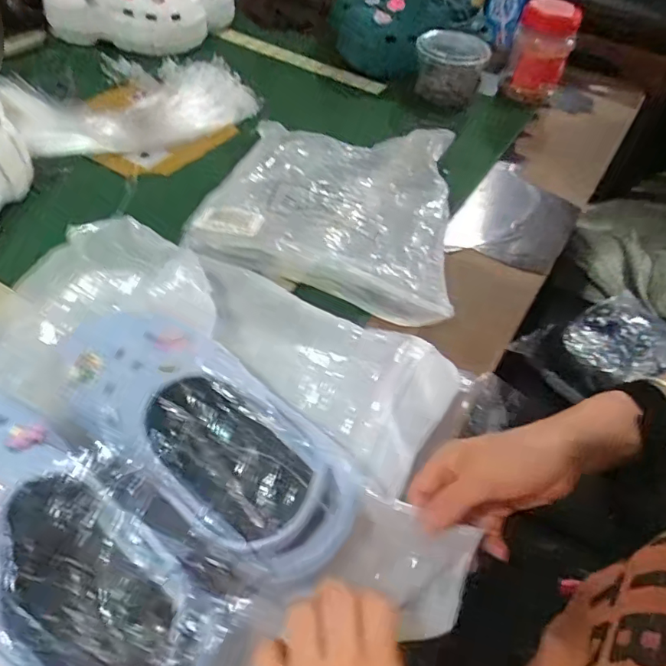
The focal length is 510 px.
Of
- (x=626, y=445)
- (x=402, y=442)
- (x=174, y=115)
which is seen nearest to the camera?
(x=626, y=445)

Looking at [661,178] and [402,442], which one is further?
[661,178]

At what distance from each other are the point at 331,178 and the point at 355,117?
1.518 ft

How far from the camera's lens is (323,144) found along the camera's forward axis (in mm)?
700

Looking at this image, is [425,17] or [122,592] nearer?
[122,592]

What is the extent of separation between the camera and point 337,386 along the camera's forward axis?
16.06 inches

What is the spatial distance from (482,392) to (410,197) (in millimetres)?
274

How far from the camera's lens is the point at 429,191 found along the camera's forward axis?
619mm

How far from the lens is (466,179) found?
0.748m

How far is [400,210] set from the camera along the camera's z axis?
23.40 inches

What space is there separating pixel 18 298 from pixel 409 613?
42.7 centimetres

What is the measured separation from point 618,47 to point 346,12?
20.56 inches

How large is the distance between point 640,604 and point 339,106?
94.7 cm

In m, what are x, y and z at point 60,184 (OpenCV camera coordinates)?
(-0.337, -0.183, 0.635)

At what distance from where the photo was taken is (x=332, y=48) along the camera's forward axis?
1032 mm

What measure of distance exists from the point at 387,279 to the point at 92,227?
29.0 centimetres

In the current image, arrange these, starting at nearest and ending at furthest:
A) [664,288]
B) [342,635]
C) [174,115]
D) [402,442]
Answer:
[342,635] → [402,442] → [174,115] → [664,288]

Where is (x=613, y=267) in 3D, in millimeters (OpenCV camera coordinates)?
(560, -131, 1027)

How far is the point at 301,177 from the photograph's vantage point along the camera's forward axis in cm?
58.3

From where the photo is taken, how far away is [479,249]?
2.085 ft

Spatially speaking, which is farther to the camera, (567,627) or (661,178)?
(661,178)

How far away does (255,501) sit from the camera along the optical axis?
29.9 centimetres

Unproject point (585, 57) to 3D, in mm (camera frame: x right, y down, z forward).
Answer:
(460, -503, 939)
